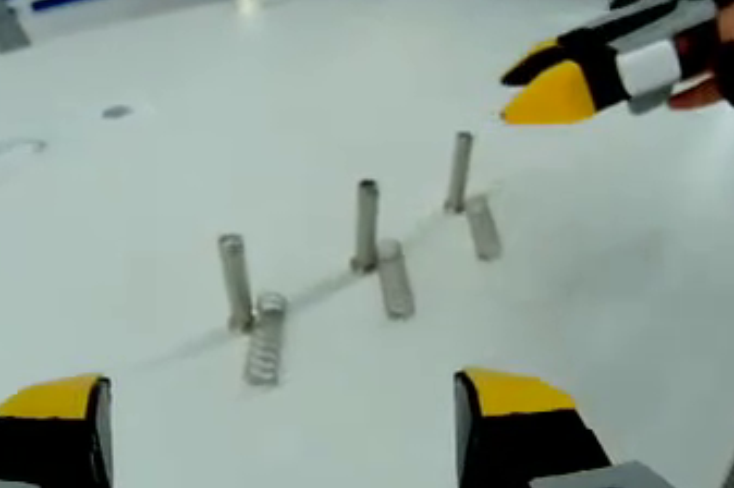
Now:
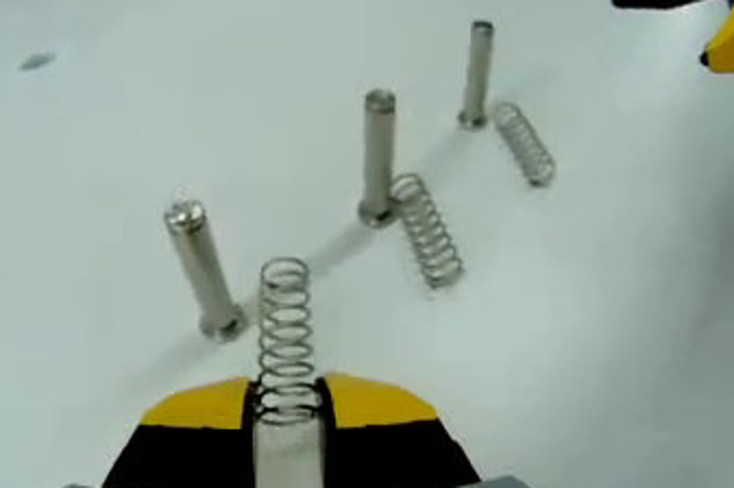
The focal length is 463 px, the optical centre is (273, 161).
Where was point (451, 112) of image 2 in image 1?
[441, 197]
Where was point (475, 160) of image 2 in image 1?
[447, 236]
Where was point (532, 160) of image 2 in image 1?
[485, 241]
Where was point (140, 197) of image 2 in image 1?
[186, 228]
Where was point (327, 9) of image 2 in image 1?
[363, 103]
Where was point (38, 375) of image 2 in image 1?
[105, 340]
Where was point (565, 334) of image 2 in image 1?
[480, 363]
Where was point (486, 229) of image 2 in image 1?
[440, 286]
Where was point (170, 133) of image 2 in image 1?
[223, 190]
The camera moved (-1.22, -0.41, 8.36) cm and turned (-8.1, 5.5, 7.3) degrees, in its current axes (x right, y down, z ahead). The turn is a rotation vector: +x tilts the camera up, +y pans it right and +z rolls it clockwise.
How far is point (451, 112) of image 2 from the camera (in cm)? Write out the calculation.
Same point in image 1: (441, 197)
Lens distortion: too large to triangulate
Depth by eye ≈ 24.9 cm
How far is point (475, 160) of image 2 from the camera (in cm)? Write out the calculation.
Same point in image 1: (447, 236)
Lens distortion: too large to triangulate
Depth by eye ≈ 21.4 cm
